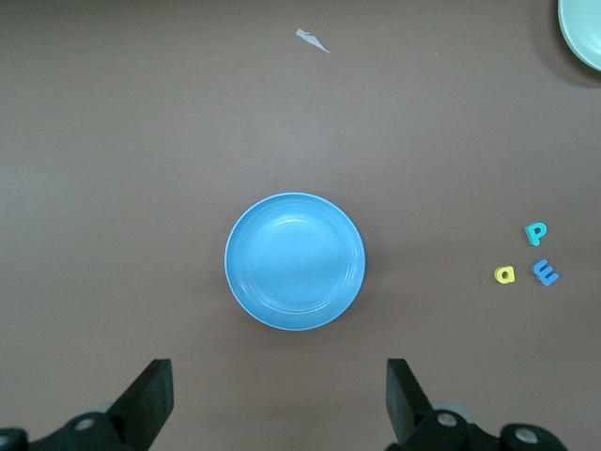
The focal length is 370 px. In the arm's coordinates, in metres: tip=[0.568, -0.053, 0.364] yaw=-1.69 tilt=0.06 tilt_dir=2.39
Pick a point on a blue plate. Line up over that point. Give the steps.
Blue plate: pixel (295, 254)
Going straight down, the gripper lands at: (304, 238)
Offset right in the image ≈ -0.015 m
Offset up in the image ≈ -0.022 m
Image right, in the arm's axes = (cos(yaw), sin(yaw)) = (cos(-1.69), sin(-1.69)) = (-0.119, -0.993)
Image up, in the arm's axes = (-sin(yaw), cos(yaw)) = (0.993, -0.119)
Move = offset right · image right + offset up · image up = -0.015 · (-0.119, -0.993) + (-0.022) · (0.993, -0.119) = (-0.020, 0.018) m
New position = tip + move = (0.568, -0.053) + (-0.020, 0.018) = (0.548, -0.035) m
Length of the move = √((-0.020)² + 0.018²) = 0.027 m
Lined up already (within 0.02 m)? 0.027 ≥ 0.02, so no
